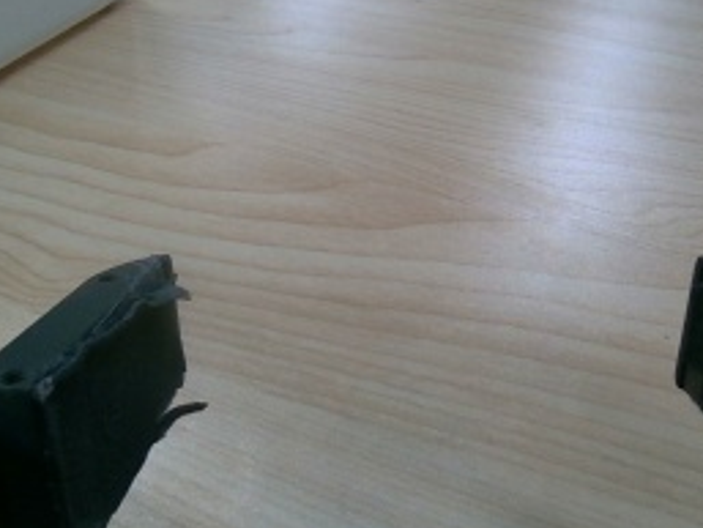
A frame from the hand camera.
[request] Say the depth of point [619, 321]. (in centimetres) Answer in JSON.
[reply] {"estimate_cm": 15.4}
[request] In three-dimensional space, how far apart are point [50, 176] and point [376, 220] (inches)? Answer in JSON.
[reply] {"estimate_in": 4.2}
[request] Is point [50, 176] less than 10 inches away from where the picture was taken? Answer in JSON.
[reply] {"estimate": true}
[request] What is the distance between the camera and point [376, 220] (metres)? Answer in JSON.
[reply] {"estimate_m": 0.182}
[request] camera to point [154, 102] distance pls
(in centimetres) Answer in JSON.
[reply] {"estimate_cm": 23.1}
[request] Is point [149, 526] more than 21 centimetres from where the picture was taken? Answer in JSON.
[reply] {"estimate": false}
